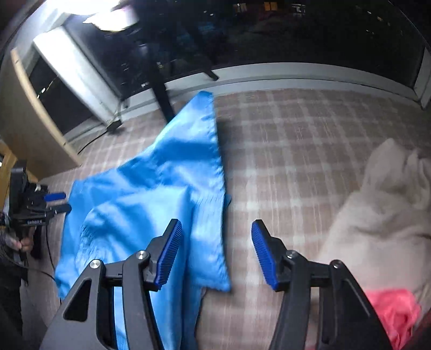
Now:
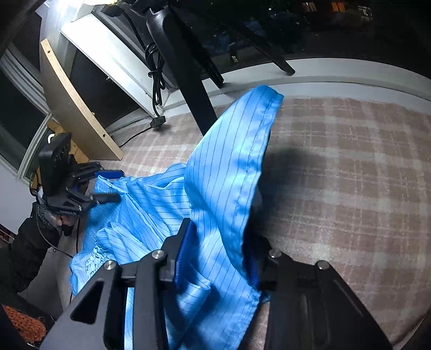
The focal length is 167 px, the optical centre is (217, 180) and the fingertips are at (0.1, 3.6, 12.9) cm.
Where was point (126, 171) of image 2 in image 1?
[89, 172]
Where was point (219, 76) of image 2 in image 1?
[164, 85]
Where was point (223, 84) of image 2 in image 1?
[166, 91]
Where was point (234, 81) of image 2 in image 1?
[174, 88]
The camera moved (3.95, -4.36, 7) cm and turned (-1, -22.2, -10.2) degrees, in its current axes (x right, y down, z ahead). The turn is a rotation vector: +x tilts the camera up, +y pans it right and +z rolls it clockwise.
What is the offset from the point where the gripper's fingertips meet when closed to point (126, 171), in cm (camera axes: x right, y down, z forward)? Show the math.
Same point in image 1: (89, 172)
Lens distortion: too large to triangulate
Estimated depth ≈ 29.8 cm
Right of the camera ≈ -18.3 cm
Down from the camera ≈ -1.9 cm
Offset = (right, down, depth) - fingertips = (-18.3, -1.9, 29.8) - (0.1, 3.6, 12.9) = (-18.4, -5.5, 16.9) cm
If I closed now, would that point be between the fingertips? no
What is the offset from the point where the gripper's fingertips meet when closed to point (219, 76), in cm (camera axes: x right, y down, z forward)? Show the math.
Same point in image 1: (164, 85)
Lens distortion: too large to triangulate
Estimated depth ≈ 22.1 cm
Right of the camera ≈ 0.3 cm
Down from the camera ≈ -16.0 cm
Offset = (right, down, depth) - fingertips = (0.3, -16.0, 22.1) - (0.1, 3.6, 12.9) = (0.2, -19.6, 9.2) cm
If I closed now, would that point be between the fingertips? no
